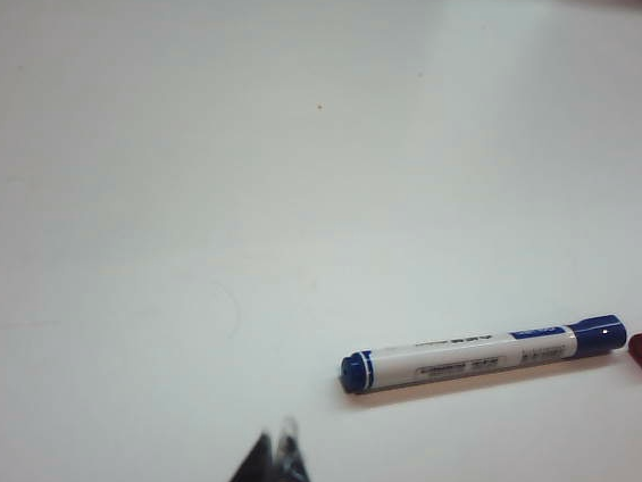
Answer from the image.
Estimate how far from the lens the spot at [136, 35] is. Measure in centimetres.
38.9 centimetres
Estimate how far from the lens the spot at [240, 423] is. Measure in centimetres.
19.3 centimetres
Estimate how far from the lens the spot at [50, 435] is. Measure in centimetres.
17.8 centimetres
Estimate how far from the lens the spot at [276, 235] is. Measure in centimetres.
26.9 centimetres
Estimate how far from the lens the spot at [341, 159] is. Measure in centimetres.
32.8 centimetres
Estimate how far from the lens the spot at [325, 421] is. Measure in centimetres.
20.0 centimetres
